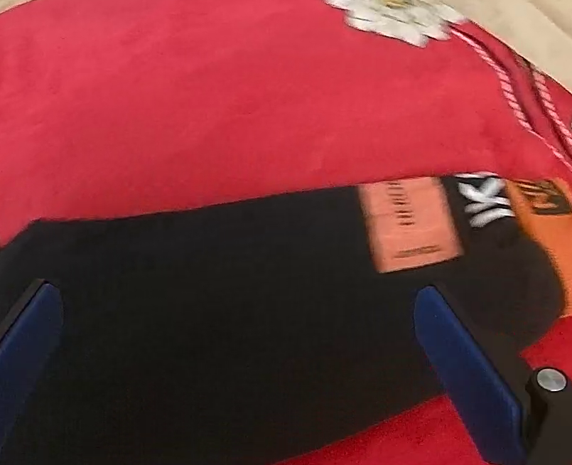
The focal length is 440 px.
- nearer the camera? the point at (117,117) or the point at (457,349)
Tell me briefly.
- Closer: the point at (457,349)
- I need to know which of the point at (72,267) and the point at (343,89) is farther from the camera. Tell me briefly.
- I think the point at (343,89).
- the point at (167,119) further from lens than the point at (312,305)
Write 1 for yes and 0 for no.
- 1
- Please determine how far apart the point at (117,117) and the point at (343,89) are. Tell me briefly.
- Somewhere around 15.5 centimetres.
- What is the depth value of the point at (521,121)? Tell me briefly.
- 26.2 centimetres, roughly.
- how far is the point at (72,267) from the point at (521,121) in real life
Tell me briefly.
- Roughly 29.1 centimetres.
